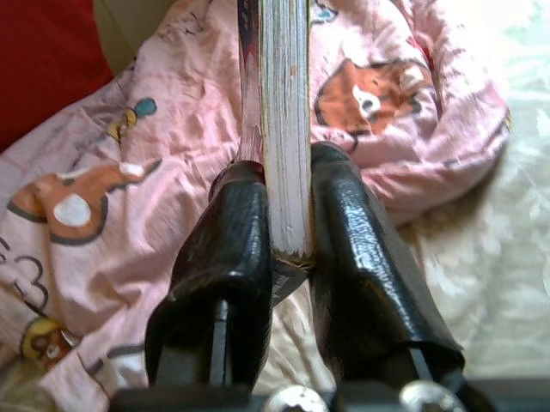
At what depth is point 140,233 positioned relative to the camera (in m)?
0.396

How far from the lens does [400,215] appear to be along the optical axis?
15.34 inches

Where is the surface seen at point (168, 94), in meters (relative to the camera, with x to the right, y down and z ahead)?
(-0.193, -0.202, 0.635)

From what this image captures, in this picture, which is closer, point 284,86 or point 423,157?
point 284,86

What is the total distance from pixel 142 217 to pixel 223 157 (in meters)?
0.120

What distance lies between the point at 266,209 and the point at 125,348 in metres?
0.347

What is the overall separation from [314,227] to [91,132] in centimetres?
66.9

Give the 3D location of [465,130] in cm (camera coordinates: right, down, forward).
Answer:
(23.6, -9.1, 41.9)

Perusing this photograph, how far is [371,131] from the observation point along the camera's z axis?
46.6cm

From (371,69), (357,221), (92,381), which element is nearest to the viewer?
(357,221)

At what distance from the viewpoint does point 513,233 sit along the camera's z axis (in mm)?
370

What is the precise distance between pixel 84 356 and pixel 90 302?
5.7 cm

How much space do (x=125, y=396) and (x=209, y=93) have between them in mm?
629

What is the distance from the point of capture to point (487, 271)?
0.352 metres

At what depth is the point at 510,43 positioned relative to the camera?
1.840 ft

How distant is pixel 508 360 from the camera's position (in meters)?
0.304

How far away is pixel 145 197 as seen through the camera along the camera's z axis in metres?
0.419

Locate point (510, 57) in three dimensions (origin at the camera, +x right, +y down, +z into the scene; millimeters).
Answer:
(378, -233, 540)

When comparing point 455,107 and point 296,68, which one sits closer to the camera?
point 296,68

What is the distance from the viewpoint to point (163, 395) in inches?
2.12

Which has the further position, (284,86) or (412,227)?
(412,227)

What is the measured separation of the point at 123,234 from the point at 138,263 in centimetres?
4.1

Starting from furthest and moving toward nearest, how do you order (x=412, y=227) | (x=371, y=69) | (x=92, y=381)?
(x=371, y=69)
(x=412, y=227)
(x=92, y=381)
